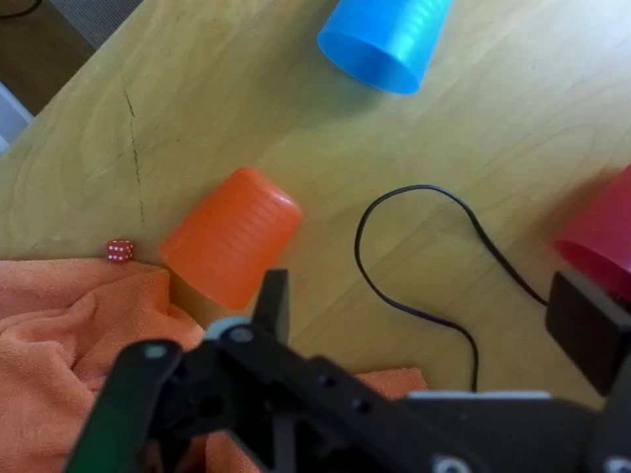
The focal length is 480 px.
Question: How far does the orange cup at (233, 238) lie from the point of view of this shot? Measure in inches.
Answer: 12.6 inches

Question: Distance of pixel (280, 108) relative to the desk at (507, 132)? Measure in inches.
Answer: 6.8 inches

Question: Of the blue cup at (392, 43) and the desk at (507, 132), which one is farther from the camera?
Answer: the desk

Question: Can you tell how far pixel (139, 70) is from the camera? Measure in inches.
Answer: 14.6 inches

